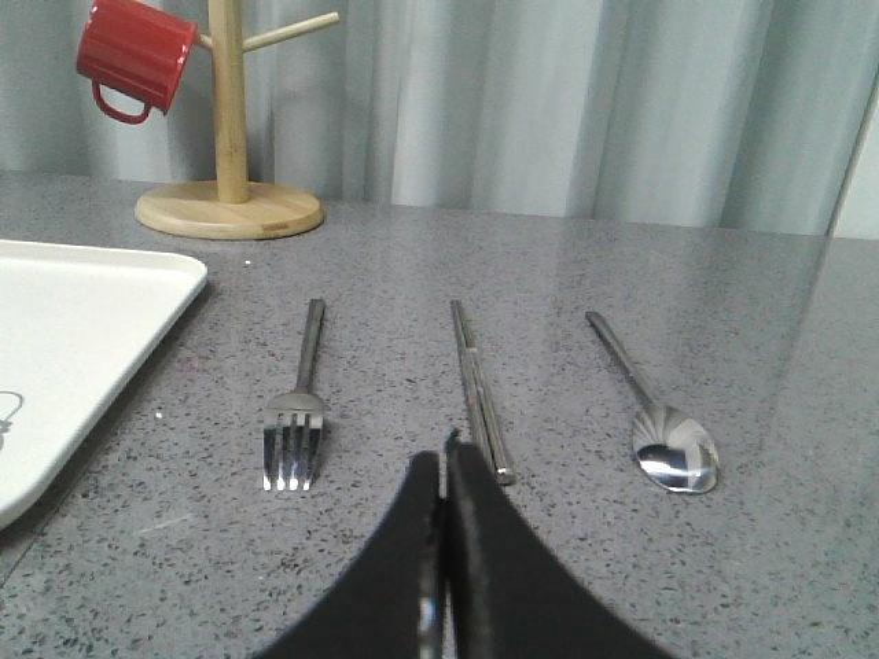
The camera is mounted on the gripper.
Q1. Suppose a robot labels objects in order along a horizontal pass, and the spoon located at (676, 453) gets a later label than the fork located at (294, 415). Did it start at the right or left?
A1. Left

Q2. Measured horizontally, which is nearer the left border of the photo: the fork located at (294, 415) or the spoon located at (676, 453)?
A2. The fork

